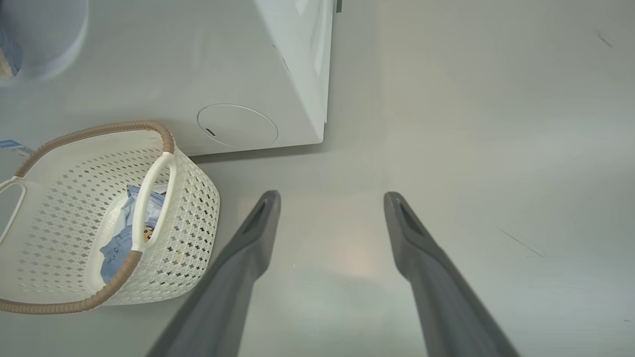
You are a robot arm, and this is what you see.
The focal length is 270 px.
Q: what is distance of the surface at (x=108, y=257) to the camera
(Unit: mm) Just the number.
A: 382
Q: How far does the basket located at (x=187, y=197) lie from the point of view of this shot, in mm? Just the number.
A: 328
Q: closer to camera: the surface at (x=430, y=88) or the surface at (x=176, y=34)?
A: surface at (x=176, y=34)
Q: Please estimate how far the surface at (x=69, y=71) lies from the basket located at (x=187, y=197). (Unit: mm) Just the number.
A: 183
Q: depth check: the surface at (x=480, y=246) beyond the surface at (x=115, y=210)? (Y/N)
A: N.
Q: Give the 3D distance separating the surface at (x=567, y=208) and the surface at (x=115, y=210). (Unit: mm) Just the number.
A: 671
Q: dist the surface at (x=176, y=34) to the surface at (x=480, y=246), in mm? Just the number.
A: 389
